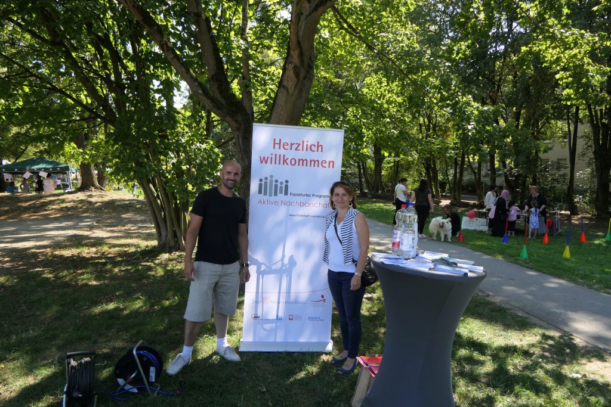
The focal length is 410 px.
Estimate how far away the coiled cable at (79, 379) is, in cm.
332.2
